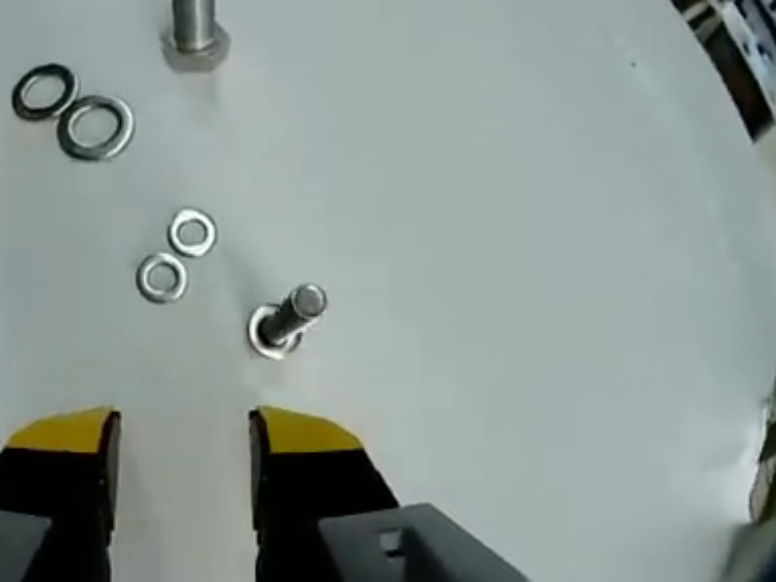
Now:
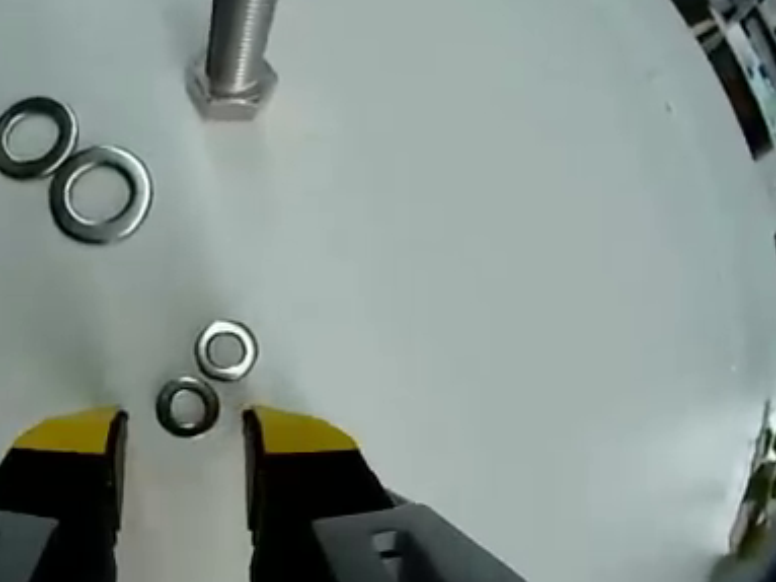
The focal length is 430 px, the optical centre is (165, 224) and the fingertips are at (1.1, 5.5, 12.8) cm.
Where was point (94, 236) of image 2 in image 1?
[90, 154]
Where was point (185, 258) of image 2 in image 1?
[160, 169]
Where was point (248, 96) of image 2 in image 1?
[205, 51]
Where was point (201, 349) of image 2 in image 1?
[173, 234]
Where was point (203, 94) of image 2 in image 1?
[173, 53]
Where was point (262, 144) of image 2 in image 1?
[220, 91]
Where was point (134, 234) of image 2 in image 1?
[121, 153]
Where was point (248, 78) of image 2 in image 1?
[203, 37]
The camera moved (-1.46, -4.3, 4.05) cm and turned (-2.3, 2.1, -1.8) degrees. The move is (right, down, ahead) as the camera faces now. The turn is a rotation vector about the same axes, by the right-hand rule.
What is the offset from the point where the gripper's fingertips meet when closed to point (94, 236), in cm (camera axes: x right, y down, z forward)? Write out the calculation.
In image 1: (90, 154)
Lens distortion: small
Corrected for the turn = (90, 154) rotated by (2.3, -2.1, 1.8) degrees = (76, 133)
Shift in y = 133 − 236 = -103 px
Pixels from centre = 133 − 224 = -91 px
Depth = (focal length × move down − pixels from centre × move ahead) ÷ shift = (430 × (-4.3) − (-91) × 4.05) ÷ (-103) = (-1849 − (-368.55)) ÷ (-103) = -1480.45 ÷ (-103) = 14.4 cm
Right of the camera = (x − centre x) × depth ÷ focal length = (94 − 165) × 14.4 ÷ 430 = -2.4 cm
Down from the camera = (y − centre y) × depth ÷ focal length = (236 − 224) × 14.4 ÷ 430 = 0.4 cm
From the fingertips = (right, down, depth) − fingertips = (-2.4, 0.4, 14.4) − (1.1, 5.5, 12.8) = (-3.5, -5.1, 1.6) cm
Would closing now pinch that exact spot? no
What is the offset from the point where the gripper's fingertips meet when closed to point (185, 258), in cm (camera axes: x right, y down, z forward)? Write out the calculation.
In image 1: (160, 169)
Lens distortion: small
Corrected for the turn = (160, 169) rotated by (2.3, -2.1, 1.8) degrees = (146, 151)
Shift in y = 151 − 258 = -107 px
Pixels from centre = 151 − 224 = -73 px
Depth = (focal length × move down − pixels from centre × move ahead) ÷ shift = (430 × (-4.3) − (-73) × 4.05) ÷ (-107) = (-1849 − (-295.65)) ÷ (-107) = -1553.35 ÷ (-107) = 14.5 cm
Right of the camera = (x − centre x) × depth ÷ focal length = (185 − 165) × 14.5 ÷ 430 = 0.7 cm
Down from the camera = (y − centre y) × depth ÷ focal length = (258 − 224) × 14.5 ÷ 430 = 1.1 cm
From the fingertips = (right, down, depth) − fingertips = (0.7, 1.1, 14.5) − (1.1, 5.5, 12.8) = (-0.4, -4.4, 1.7) cm
Would closing now pinch that exact spot? no
